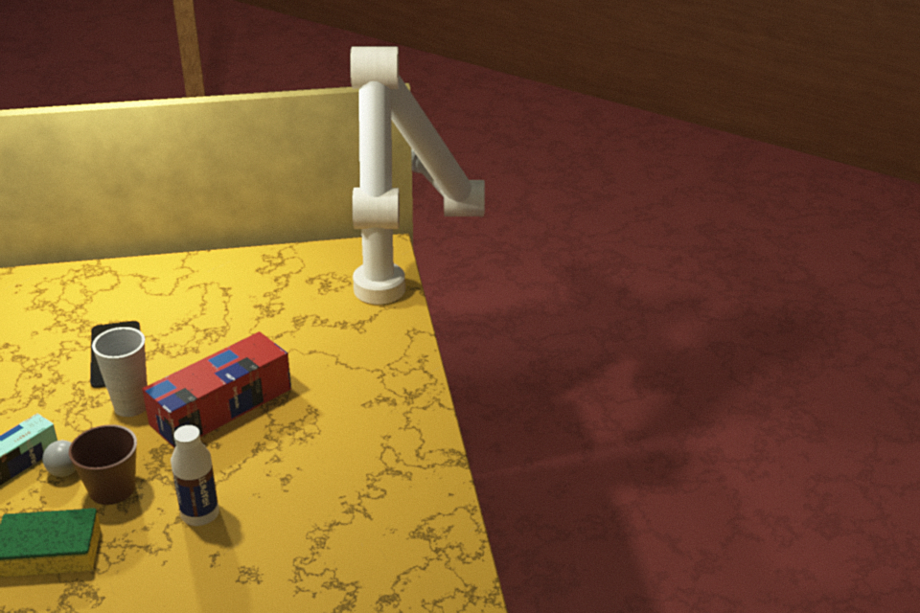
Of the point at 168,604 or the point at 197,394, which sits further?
the point at 197,394

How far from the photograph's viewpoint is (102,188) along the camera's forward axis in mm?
1979

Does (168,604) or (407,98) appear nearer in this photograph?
(168,604)

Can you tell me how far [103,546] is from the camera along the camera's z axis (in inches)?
58.70

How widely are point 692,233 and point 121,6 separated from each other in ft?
8.487

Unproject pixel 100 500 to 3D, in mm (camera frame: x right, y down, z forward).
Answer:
(-467, 252, 1544)

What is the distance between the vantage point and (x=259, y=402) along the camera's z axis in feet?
5.609

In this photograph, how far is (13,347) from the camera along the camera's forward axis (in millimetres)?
1824

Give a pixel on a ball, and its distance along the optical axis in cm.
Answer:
[58,459], 156.3 cm

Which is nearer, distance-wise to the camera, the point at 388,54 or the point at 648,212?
the point at 388,54

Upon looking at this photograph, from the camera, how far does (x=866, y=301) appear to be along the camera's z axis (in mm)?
3055

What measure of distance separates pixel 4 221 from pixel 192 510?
0.752m

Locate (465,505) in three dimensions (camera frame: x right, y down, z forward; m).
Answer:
(0.007, 0.260, 1.554)

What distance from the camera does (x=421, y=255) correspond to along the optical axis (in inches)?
126.68

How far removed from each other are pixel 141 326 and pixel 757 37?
94.04 inches

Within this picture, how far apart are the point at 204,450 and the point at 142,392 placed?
0.812ft

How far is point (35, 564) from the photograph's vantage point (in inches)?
56.69

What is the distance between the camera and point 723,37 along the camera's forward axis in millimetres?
3669
